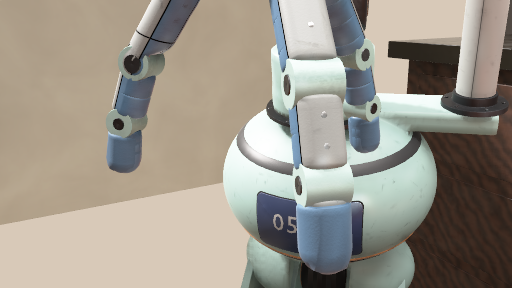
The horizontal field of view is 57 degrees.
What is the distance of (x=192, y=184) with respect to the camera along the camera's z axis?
2858 mm

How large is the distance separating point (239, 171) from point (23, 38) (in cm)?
198.4

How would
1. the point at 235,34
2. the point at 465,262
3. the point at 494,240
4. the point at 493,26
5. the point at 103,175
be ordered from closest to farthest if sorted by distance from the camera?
the point at 493,26
the point at 494,240
the point at 465,262
the point at 103,175
the point at 235,34

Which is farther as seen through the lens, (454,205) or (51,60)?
(51,60)

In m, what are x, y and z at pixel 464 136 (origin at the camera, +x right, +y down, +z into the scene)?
(0.565, -0.020, 1.282)

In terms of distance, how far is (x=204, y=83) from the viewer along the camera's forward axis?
2743mm

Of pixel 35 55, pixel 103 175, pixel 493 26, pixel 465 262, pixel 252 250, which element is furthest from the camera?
pixel 103 175

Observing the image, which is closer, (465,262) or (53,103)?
(465,262)

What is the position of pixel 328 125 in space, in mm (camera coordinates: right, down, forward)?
(23, -6, 152)

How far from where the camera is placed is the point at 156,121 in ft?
8.734

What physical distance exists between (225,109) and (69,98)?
0.881m

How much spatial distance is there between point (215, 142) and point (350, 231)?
2724 millimetres

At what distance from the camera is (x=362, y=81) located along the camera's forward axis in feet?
0.874

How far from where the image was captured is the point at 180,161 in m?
2.786

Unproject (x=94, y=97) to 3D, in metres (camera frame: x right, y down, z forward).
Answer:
(-0.846, -0.244, 2.476)

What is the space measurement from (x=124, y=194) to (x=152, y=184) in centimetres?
16.6

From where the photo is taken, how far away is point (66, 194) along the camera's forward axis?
2524mm

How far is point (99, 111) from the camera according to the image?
2.504m

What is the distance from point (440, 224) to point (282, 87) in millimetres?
1371

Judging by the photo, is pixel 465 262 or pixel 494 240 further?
pixel 465 262

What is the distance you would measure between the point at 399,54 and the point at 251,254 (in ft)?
2.828

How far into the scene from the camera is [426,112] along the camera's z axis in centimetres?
67.0

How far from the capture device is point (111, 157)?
0.837ft
